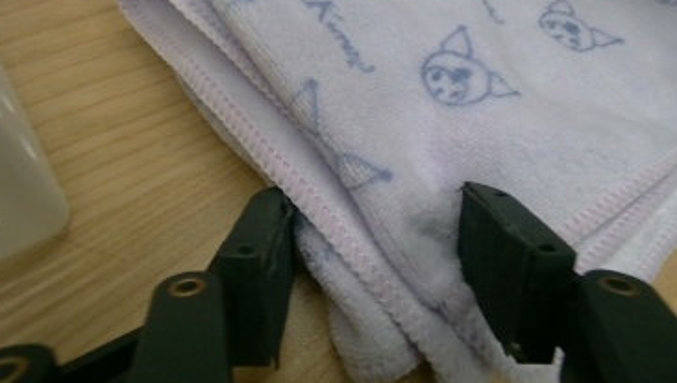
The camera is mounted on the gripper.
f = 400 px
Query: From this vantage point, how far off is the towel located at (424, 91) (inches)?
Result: 3.8
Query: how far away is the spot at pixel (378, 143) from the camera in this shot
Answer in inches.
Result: 3.4
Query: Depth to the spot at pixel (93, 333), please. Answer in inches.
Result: 3.6
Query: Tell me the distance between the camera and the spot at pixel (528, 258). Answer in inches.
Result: 2.6
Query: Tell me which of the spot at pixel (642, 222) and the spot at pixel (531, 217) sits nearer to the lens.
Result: spot at pixel (531, 217)
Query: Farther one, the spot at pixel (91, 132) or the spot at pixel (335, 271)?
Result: spot at pixel (91, 132)
